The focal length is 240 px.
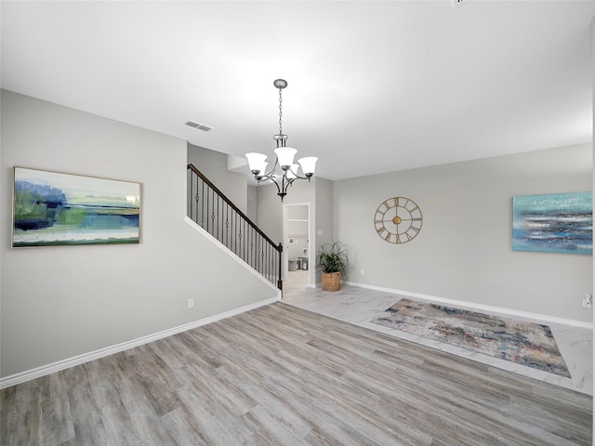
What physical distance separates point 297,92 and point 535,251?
4254 mm

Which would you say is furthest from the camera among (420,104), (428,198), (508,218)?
(428,198)

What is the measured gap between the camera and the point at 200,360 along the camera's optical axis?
8.27 feet

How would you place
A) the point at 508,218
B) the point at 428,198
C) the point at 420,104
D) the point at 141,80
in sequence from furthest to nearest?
the point at 428,198 → the point at 508,218 → the point at 420,104 → the point at 141,80

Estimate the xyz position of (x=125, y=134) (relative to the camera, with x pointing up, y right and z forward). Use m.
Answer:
(1.02, -1.97, 2.74)

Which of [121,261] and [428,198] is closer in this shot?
[121,261]

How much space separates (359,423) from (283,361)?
0.98 m

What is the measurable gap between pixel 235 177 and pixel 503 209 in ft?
16.7

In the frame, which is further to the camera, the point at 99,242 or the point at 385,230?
the point at 385,230

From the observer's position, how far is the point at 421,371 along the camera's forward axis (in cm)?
236

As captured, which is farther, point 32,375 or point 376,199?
point 376,199

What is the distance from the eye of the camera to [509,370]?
2.37 m

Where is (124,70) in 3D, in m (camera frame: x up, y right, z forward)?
(1.17, -1.33, 1.82)

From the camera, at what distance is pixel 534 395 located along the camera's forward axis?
2.02 m

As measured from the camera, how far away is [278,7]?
1.30 meters

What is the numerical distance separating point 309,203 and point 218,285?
2.86m

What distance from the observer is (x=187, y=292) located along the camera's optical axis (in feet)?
10.6

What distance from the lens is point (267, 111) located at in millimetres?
2418

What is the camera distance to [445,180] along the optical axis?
4.44 meters

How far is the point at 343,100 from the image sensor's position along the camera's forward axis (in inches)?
87.6

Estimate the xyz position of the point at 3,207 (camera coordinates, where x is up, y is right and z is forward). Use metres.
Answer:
(0.13, -2.54, 2.06)

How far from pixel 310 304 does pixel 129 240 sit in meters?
3.00

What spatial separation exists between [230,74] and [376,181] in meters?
4.12
